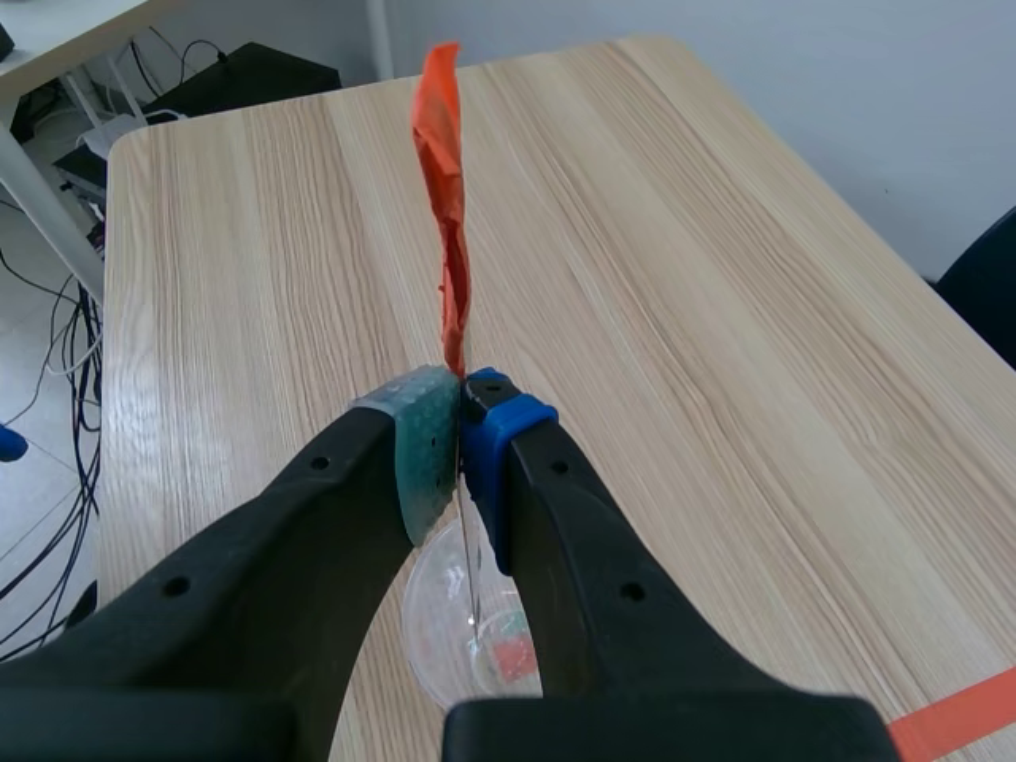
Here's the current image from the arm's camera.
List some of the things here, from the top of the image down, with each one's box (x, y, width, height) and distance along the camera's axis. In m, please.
black cable: [40, 286, 62, 362], 1.154 m
black cable: [78, 287, 24, 146], 1.065 m
red tape strip: [887, 668, 129, 94], 0.304 m

